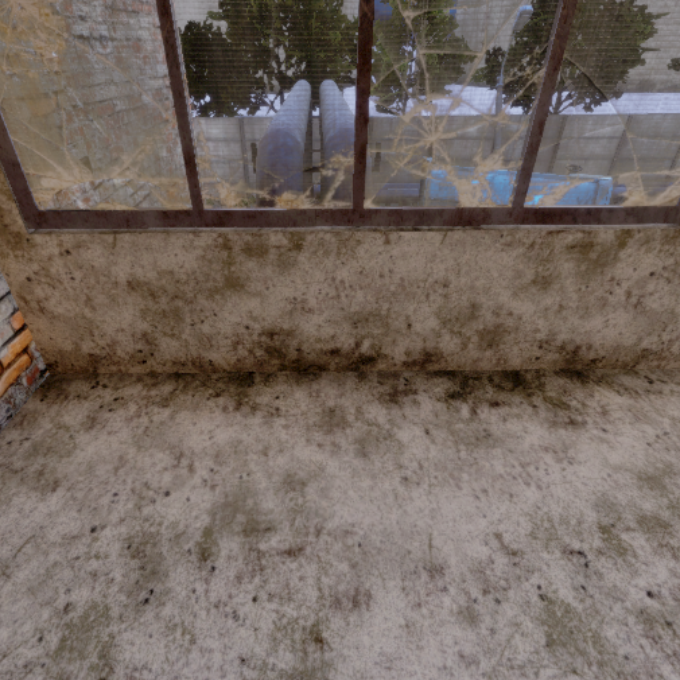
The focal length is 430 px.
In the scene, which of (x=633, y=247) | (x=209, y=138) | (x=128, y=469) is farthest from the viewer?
(x=209, y=138)

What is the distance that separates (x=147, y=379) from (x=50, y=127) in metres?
1.55

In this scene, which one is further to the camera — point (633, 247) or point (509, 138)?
point (509, 138)

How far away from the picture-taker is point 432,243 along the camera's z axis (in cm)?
206

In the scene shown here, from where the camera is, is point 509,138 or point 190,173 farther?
point 509,138

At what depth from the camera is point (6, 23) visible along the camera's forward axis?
6.98ft

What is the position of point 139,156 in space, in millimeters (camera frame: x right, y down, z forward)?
(-1724, -1559, 3699)

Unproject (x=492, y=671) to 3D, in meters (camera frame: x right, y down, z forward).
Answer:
(0.44, 0.97, 1.24)

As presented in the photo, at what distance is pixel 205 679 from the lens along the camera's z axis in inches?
46.6

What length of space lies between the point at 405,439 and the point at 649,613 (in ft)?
3.32

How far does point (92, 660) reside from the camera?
1209 mm

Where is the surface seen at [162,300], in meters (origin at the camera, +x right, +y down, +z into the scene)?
(-0.90, -0.19, 2.15)

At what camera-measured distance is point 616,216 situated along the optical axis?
2042 millimetres

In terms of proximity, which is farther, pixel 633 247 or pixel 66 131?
pixel 66 131

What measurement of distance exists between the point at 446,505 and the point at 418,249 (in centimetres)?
114

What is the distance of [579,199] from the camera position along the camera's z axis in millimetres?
13965

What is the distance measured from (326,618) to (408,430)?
36.7 inches

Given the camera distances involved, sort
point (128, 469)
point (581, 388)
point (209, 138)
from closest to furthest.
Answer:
point (128, 469), point (581, 388), point (209, 138)

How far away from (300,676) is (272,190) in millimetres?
4814

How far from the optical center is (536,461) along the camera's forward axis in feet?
6.29

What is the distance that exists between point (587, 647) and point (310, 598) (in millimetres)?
859

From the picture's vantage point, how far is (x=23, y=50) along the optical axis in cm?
225

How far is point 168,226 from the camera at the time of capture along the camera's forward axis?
6.43ft
